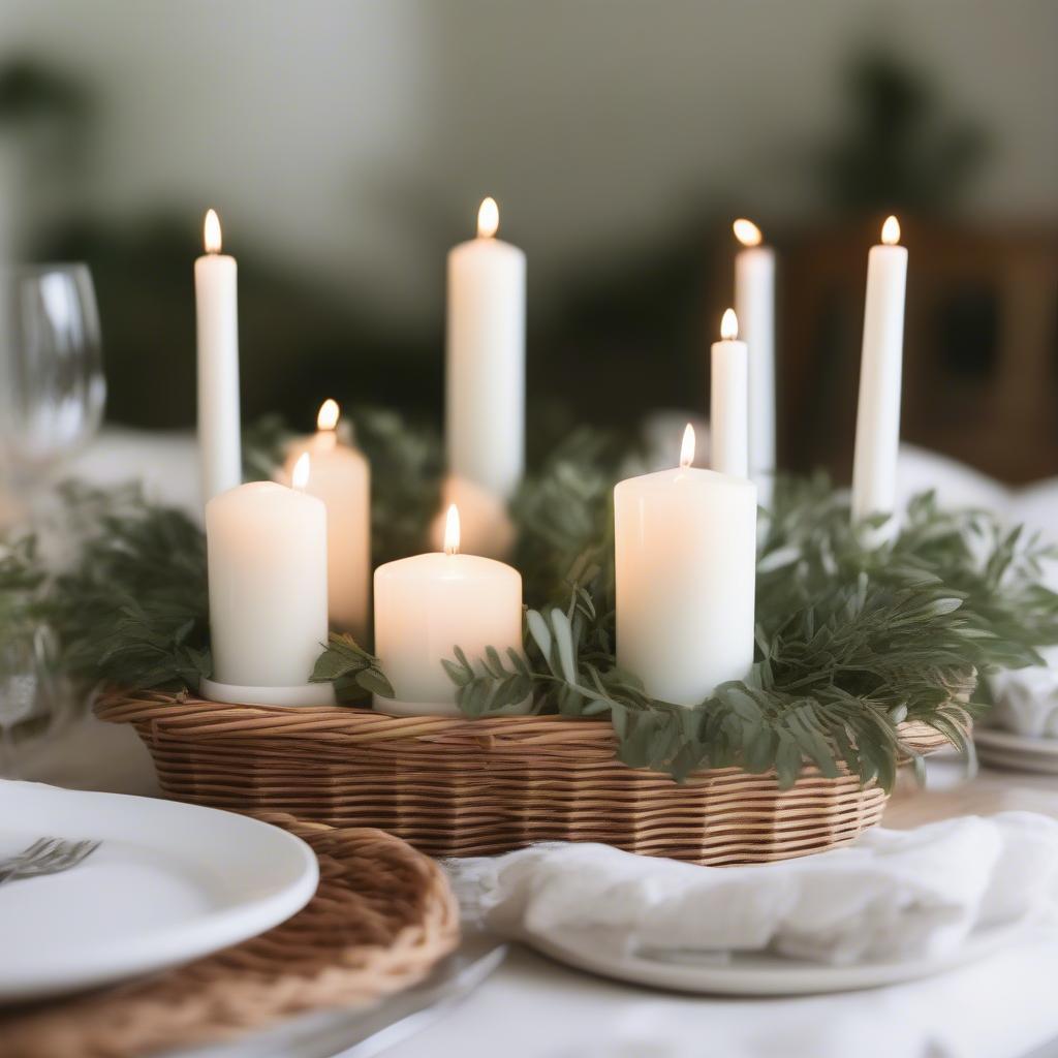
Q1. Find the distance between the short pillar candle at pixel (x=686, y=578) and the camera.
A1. 103.9 centimetres.

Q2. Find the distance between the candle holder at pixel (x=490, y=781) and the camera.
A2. 101.4 centimetres.

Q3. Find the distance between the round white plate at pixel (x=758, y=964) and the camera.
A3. 91.0 centimetres.

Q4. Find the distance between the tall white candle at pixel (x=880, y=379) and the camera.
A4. 123.7 centimetres.

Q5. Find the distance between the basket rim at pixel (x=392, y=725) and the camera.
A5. 98.8 centimetres.

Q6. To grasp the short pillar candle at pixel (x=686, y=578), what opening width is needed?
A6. 6.7 centimetres.

